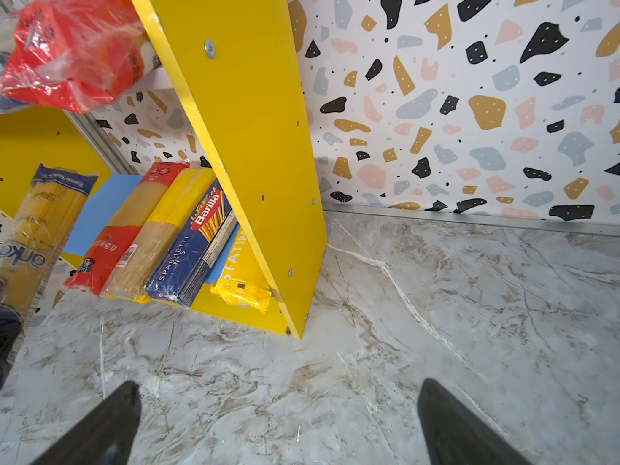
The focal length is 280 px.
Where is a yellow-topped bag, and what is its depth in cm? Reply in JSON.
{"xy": [135, 267], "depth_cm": 41.1}
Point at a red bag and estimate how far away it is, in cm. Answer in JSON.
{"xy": [84, 52], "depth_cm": 13.2}
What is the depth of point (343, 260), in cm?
54.4
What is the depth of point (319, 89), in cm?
49.5
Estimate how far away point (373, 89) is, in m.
0.46
